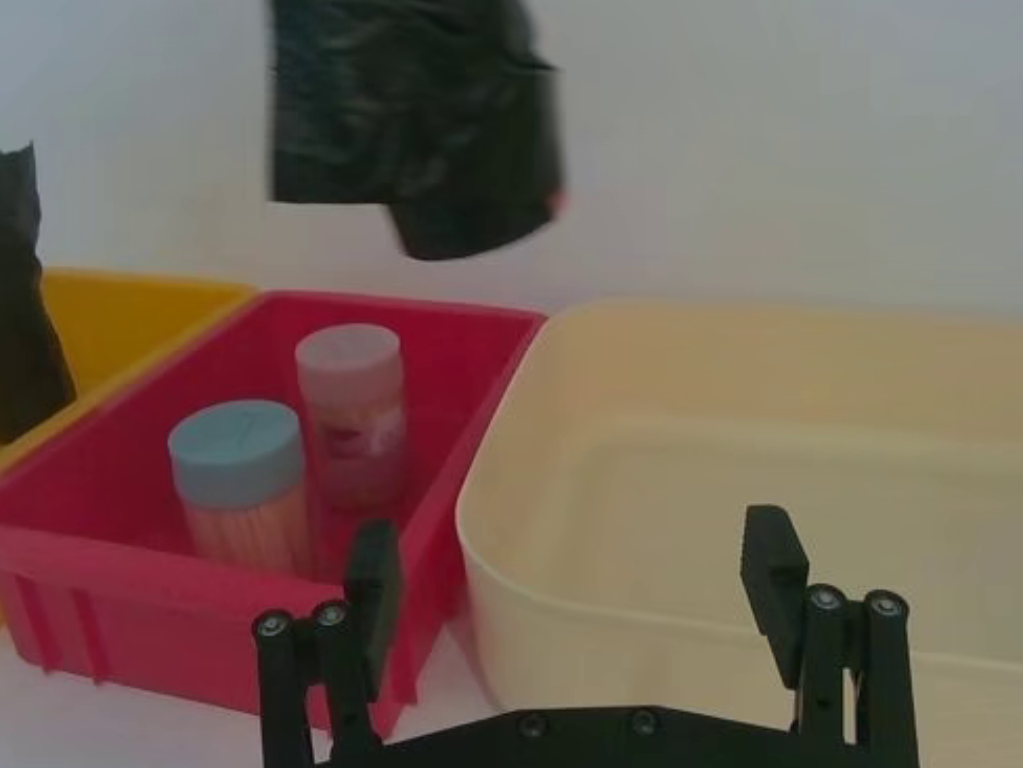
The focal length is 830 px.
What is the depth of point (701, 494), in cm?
42.8
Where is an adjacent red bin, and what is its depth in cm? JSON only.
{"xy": [110, 601], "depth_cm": 29.1}
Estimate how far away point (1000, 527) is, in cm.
40.1
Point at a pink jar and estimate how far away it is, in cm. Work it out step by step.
Location: (353, 376)
Opposite edges: (344, 327), (370, 505)
Size in pixels = √((370 − 344)² + (505 − 327)²) = 180 px
Actual size ≈ 8.9 cm
Distance = focal length × actual size / size in pixels = 830 × 8.9 / 180 = 41.0 cm
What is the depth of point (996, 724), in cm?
23.1
